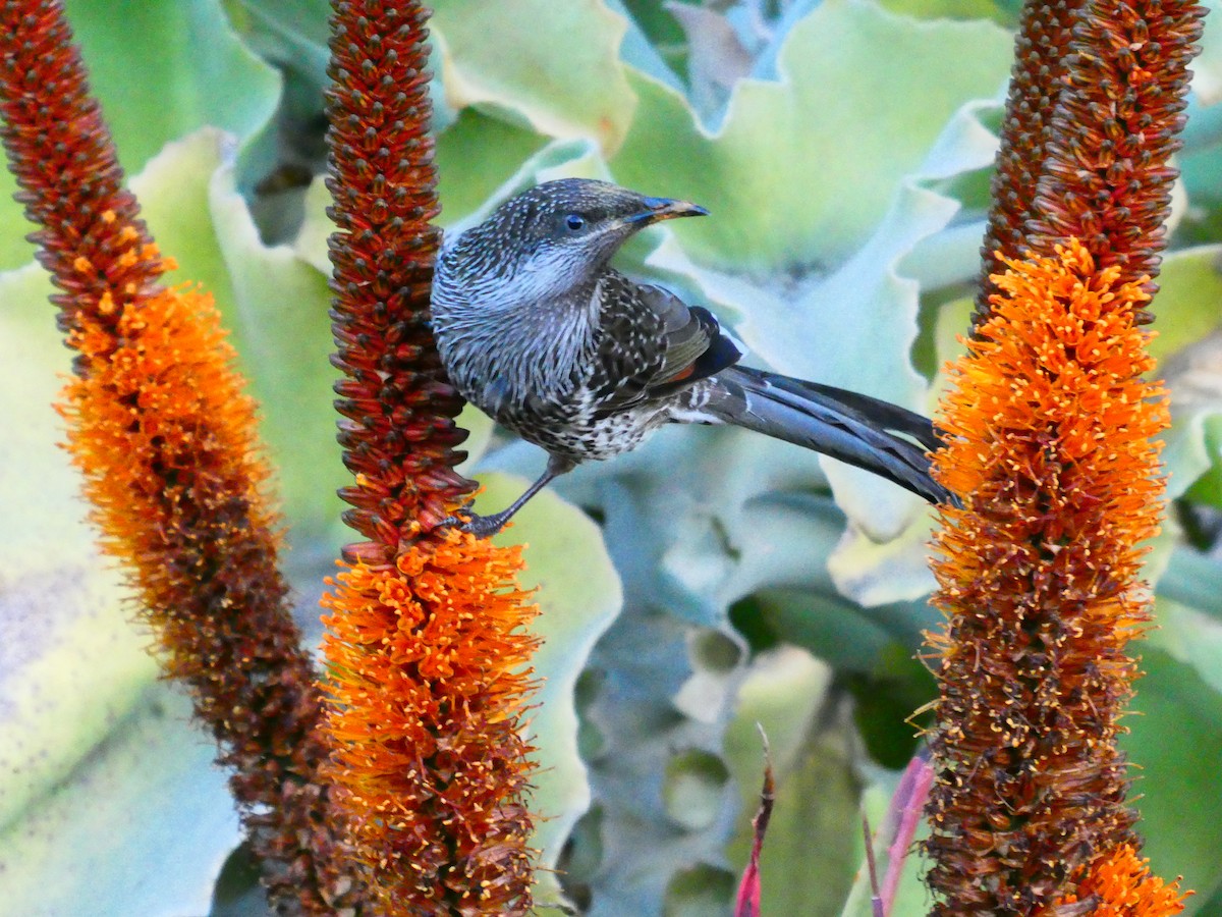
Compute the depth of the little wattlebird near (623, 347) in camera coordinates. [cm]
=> 86.0
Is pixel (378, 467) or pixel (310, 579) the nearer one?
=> pixel (378, 467)
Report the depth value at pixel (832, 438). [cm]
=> 83.1
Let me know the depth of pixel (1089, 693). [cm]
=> 64.3
